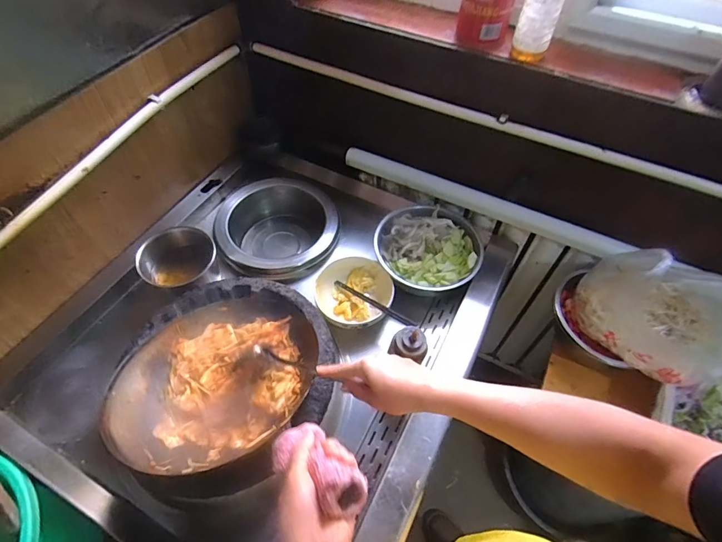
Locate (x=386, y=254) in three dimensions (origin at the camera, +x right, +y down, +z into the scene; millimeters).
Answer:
(59, -39, 939)

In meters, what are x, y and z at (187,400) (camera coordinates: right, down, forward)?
(-0.303, 0.226, 0.707)

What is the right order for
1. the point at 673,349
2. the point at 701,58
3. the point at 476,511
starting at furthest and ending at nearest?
the point at 476,511 → the point at 673,349 → the point at 701,58

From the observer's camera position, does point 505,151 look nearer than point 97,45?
No

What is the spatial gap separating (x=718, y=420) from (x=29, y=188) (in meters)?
1.365

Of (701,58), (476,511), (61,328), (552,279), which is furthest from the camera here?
(476,511)

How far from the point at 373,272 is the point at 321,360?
26.5 cm

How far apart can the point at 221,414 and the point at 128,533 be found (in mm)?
222

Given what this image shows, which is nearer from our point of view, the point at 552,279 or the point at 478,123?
the point at 478,123

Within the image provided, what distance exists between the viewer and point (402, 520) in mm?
639

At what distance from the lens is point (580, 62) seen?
794 mm

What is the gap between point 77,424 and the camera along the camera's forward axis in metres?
0.737

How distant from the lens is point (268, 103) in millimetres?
1041

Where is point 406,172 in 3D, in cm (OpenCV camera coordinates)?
(11.5, -24.8, 102.1)

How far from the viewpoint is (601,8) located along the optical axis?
0.698 metres

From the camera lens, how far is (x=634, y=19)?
0.710 metres

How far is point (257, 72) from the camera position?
0.997m

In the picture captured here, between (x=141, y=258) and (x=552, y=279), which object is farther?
(x=552, y=279)

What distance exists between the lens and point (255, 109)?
1055 millimetres

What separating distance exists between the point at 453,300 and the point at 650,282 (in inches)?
15.45

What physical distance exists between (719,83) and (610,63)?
187 millimetres

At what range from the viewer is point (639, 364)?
76.3 centimetres

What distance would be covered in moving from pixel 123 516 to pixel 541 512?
3.892ft
